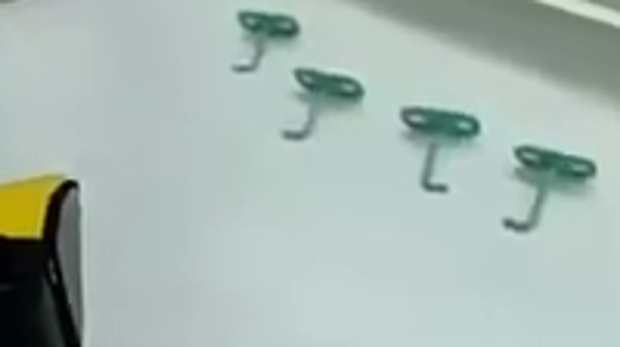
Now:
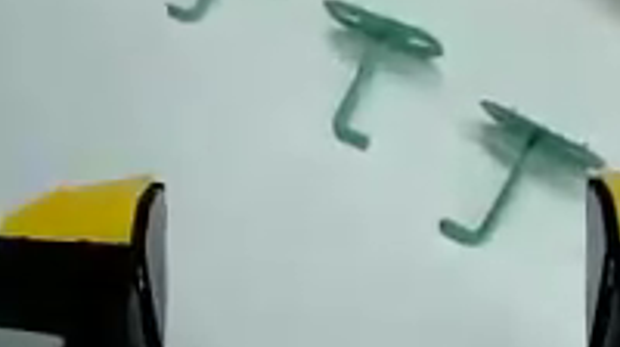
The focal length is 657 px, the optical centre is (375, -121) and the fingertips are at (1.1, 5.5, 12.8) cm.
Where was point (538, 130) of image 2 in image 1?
[555, 157]
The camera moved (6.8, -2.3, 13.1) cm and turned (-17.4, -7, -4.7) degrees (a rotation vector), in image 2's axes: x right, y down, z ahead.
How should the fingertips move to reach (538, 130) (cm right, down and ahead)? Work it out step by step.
Match in image 1: (555, 157)
Lens distortion: too large to triangulate
Depth: about 18.2 cm
Right of the camera: about 4.9 cm
Down from the camera: about 7.5 cm
From the fingertips = (right, down, depth) - fingertips = (4.9, 7.5, 18.2) - (1.1, 5.5, 12.8) = (3.8, 2.0, 5.4) cm
If I closed now, would that point be between the fingertips? no
